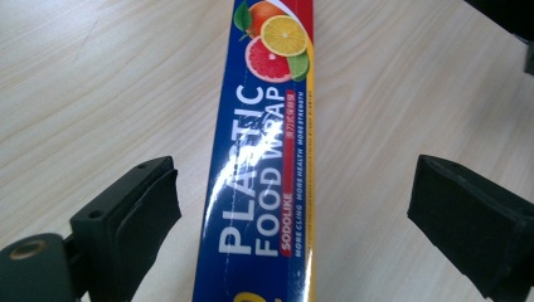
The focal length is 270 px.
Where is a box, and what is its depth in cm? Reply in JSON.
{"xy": [255, 267], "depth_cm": 11.4}
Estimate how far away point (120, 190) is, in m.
0.071
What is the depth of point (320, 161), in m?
0.195
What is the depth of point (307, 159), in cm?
13.5
